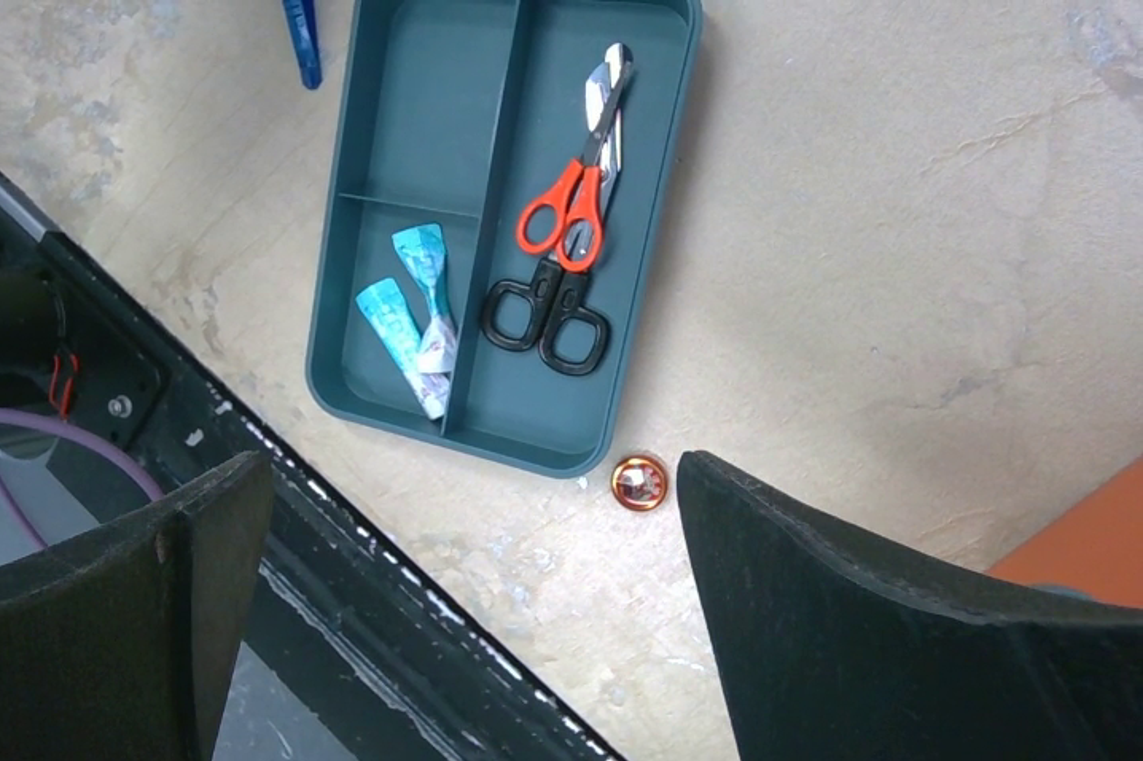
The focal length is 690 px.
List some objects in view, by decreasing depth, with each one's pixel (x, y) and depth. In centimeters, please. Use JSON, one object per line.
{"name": "light blue packet", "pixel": [382, 303], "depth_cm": 35.4}
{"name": "light blue packet", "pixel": [421, 250], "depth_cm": 34.0}
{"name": "teal divided tray", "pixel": [456, 113], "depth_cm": 33.4}
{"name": "black-handled scissors", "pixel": [554, 295], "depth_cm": 32.4}
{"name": "small round copper object", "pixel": [640, 483], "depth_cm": 32.2}
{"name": "orange-handled scissors", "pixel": [575, 198], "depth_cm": 31.4}

